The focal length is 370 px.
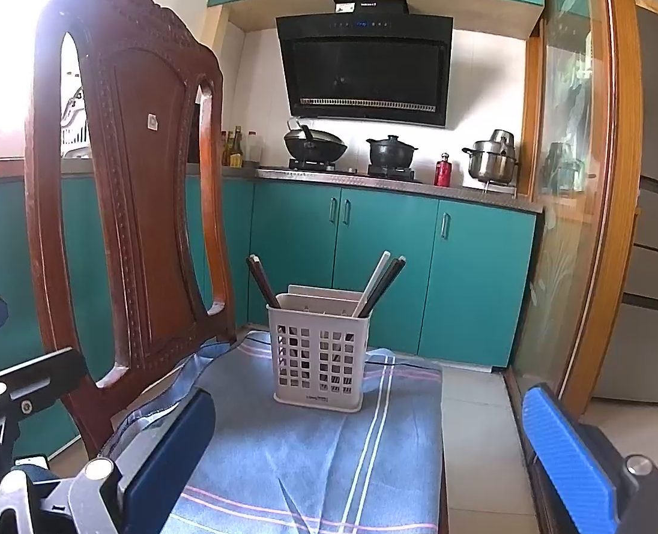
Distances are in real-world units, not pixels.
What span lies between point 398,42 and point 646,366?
191.3cm

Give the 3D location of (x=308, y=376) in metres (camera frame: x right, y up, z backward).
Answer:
(-0.032, -0.158, -0.523)

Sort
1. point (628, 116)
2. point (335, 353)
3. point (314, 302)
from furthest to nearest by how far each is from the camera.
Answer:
point (628, 116) → point (314, 302) → point (335, 353)

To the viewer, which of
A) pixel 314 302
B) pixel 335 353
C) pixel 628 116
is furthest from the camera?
pixel 628 116

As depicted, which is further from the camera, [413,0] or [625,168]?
[413,0]

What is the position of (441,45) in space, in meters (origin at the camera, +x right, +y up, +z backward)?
(0.507, 1.078, -1.493)

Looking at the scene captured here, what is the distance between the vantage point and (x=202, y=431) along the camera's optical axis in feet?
0.34

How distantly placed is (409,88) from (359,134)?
1.266 feet

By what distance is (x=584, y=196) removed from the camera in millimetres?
920

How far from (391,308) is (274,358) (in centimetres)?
112.9

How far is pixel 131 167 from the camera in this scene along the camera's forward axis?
42.7cm

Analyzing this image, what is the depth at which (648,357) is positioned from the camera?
43.94 inches

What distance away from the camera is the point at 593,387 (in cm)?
99.6

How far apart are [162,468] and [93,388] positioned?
360 millimetres

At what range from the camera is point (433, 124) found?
72.59 inches

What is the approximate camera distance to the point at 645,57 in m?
0.92

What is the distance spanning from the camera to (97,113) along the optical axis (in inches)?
14.23

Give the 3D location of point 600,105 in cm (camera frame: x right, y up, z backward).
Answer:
(77.0, 49.1, -78.8)

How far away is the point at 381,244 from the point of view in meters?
1.56

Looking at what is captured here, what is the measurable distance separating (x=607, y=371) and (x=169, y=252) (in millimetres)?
1627

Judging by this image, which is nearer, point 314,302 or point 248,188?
point 314,302

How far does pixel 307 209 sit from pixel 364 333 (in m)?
1.20

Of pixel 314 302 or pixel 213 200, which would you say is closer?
pixel 314 302
